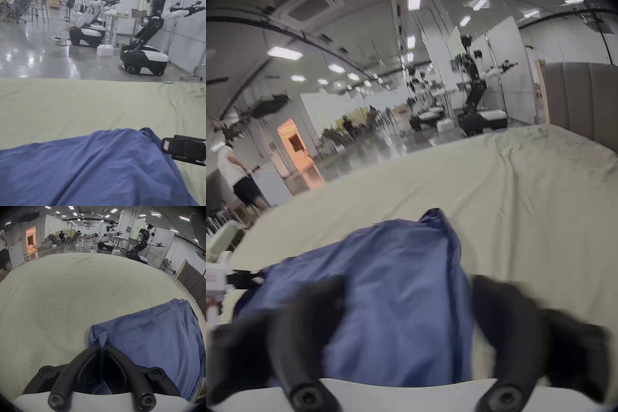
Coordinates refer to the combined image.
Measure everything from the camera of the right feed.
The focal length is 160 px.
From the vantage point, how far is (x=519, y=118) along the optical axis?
84.02 inches

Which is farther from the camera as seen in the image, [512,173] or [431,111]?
[431,111]

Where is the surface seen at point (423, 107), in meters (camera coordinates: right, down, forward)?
(0.270, -2.302, 3.358)

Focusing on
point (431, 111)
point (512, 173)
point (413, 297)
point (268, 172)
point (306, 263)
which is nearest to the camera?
point (413, 297)

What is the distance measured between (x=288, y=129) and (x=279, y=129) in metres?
0.530

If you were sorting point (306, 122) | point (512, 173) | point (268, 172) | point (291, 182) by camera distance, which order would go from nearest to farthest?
point (512, 173) < point (268, 172) < point (291, 182) < point (306, 122)

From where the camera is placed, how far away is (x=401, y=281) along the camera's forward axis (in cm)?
20.7

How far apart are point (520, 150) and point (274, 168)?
10.771 feet

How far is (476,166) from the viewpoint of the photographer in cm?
44.8

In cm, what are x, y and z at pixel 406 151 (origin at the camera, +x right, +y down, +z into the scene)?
(-7.7, -86.2, 251.0)

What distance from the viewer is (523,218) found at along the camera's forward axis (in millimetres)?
244

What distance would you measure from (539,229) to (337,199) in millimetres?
596

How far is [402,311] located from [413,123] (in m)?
3.878

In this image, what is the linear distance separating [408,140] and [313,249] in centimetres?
318.9

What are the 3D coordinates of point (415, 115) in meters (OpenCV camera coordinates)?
(0.094, -2.130, 3.430)

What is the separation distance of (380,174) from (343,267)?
0.444 meters

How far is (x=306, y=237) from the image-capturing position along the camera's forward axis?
40.5 centimetres

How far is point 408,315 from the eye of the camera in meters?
0.166

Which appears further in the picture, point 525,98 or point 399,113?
point 399,113

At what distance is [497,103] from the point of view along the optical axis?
103.11 inches

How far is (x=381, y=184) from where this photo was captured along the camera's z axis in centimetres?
53.6

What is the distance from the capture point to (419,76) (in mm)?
3005
